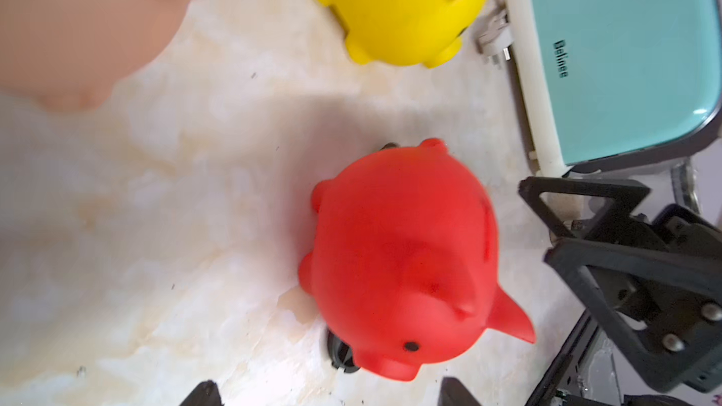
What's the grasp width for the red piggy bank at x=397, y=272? approximately 9.5 cm
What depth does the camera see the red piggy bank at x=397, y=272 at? approximately 14.9 cm
